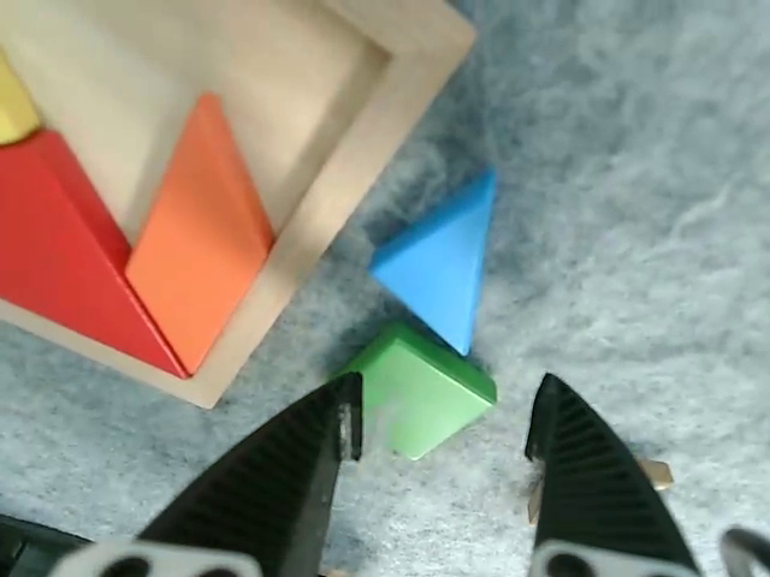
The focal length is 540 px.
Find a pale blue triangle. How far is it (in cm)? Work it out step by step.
Location: (431, 265)
Edge pixels: (383, 246), (482, 263)
Size in pixels = √((482 − 383)² + (263 − 246)²) = 100 px
True size ≈ 2.2 cm
Distance from the camera = focal length × true size ÷ size in pixels = 540 × 2.2 ÷ 100 = 11.9 cm
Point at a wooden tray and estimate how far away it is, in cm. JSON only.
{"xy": [325, 83], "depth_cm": 10.1}
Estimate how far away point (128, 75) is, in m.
0.103
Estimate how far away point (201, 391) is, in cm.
15.2
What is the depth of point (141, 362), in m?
0.143
